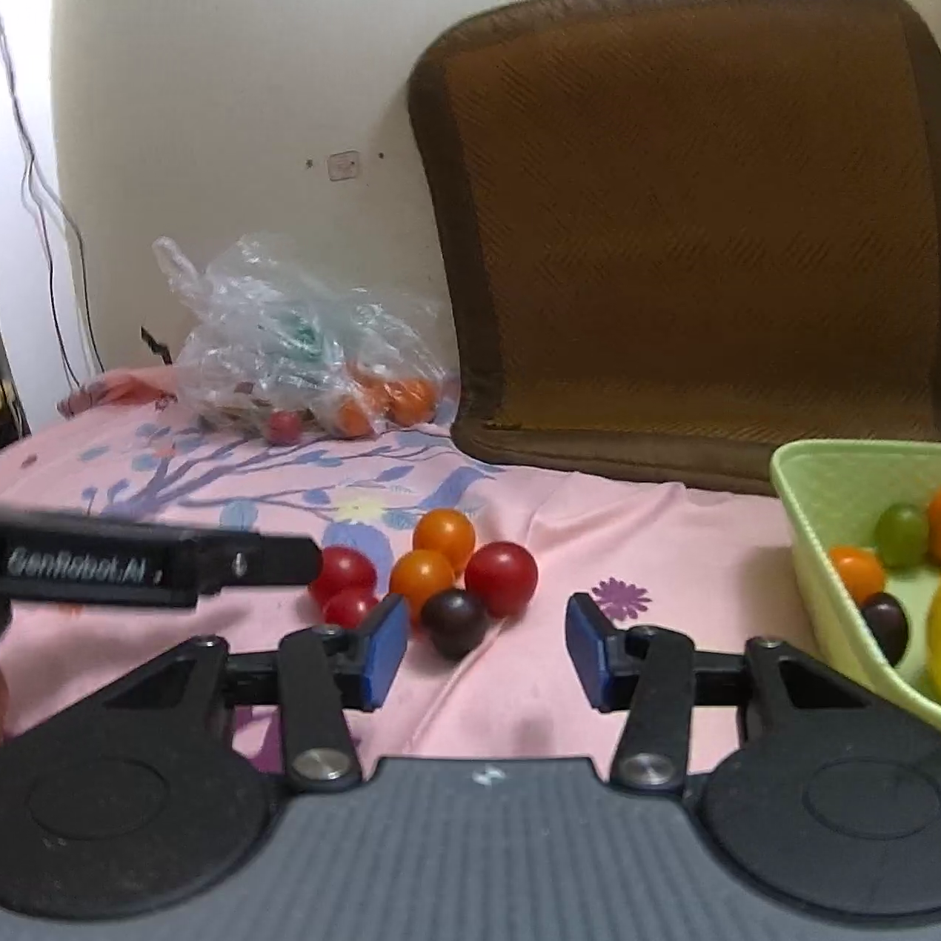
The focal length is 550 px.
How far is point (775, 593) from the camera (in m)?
0.21
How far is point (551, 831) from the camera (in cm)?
4.7
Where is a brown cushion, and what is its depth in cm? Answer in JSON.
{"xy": [703, 243], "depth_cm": 31.2}
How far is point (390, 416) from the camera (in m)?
0.43
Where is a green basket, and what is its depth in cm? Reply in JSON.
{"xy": [836, 473], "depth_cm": 22.4}
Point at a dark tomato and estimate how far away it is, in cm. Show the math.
Position in the image: (455, 622)
Endpoints: (434, 596), (476, 647)
Apparent span = √((476 - 434)² + (647 - 596)²) = 66 px
Actual span ≈ 2.4 cm
Depth = focal length · actual span / apparent span = 550 · 2.4 / 66 = 20.0 cm
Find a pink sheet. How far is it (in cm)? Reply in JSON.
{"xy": [682, 532], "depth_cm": 26.1}
